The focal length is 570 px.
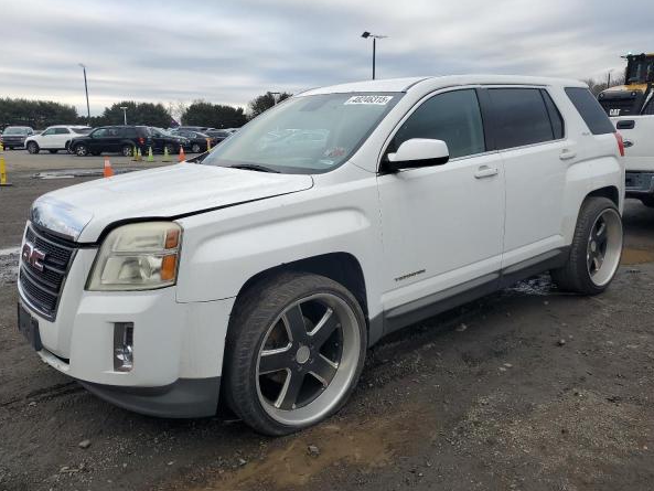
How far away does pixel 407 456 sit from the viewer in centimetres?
274

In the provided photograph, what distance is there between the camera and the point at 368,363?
3757 mm

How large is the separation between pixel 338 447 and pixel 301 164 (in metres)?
1.53

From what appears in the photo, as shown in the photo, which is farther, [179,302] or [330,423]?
[330,423]

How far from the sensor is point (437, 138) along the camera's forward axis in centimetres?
364

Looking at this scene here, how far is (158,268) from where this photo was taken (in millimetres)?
2439

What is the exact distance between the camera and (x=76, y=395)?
131 inches

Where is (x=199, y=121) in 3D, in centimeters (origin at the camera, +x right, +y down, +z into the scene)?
(-1635, -1578, 7297)

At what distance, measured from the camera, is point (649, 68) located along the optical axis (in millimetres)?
16752

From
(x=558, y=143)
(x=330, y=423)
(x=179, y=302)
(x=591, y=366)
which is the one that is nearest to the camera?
(x=179, y=302)

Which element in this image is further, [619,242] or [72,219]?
[619,242]

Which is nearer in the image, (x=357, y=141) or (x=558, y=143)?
(x=357, y=141)

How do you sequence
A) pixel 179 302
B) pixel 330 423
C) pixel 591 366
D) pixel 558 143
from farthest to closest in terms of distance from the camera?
1. pixel 558 143
2. pixel 591 366
3. pixel 330 423
4. pixel 179 302

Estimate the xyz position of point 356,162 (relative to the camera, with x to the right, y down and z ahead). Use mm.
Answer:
(163, -453, 3127)

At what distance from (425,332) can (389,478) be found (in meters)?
1.81

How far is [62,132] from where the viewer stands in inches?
1257

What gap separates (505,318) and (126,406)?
310 centimetres

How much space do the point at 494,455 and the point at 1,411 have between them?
264cm

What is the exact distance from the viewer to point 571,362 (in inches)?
148

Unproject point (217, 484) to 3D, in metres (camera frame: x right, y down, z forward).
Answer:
(-0.49, 1.07, 2.56)

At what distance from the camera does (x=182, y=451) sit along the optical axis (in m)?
2.82

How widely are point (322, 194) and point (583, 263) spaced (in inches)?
115

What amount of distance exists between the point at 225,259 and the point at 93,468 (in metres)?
1.19
